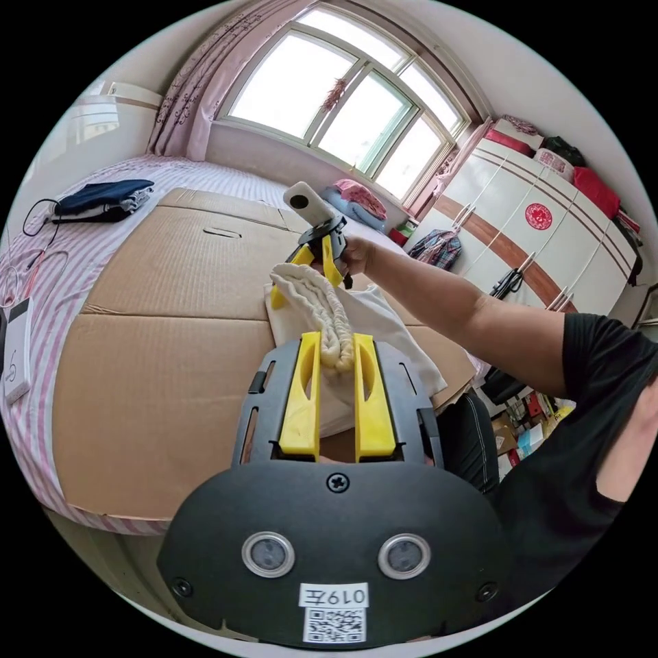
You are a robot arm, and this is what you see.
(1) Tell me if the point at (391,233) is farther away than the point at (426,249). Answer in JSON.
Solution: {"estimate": true}
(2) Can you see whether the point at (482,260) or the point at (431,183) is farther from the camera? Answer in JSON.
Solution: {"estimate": "point at (431,183)"}
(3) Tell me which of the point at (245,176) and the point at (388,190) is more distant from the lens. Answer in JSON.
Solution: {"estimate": "point at (388,190)"}
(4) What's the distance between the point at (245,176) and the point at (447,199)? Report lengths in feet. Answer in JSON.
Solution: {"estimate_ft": 10.7}
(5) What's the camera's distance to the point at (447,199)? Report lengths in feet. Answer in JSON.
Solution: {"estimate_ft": 8.4}
